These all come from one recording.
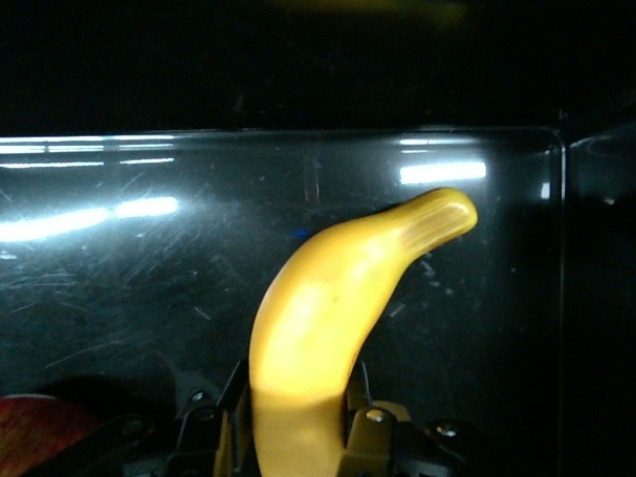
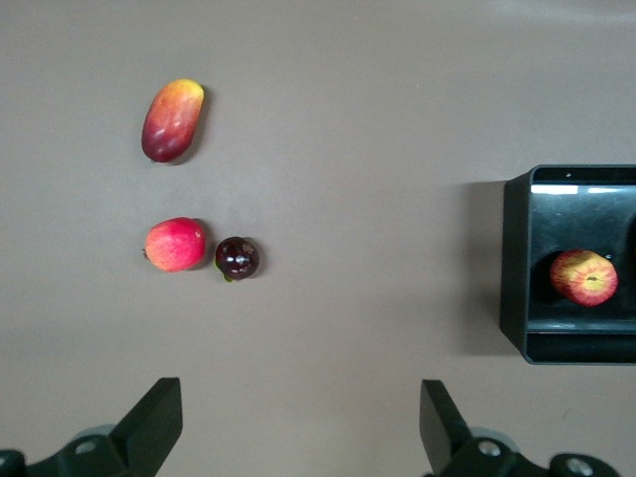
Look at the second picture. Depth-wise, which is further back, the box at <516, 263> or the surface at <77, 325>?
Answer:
the surface at <77, 325>
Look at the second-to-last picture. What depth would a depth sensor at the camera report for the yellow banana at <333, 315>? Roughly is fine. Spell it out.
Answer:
twelve centimetres
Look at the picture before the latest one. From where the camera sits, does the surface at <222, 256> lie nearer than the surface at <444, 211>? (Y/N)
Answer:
N
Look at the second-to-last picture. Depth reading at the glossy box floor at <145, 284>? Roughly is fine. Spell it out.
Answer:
sixteen centimetres
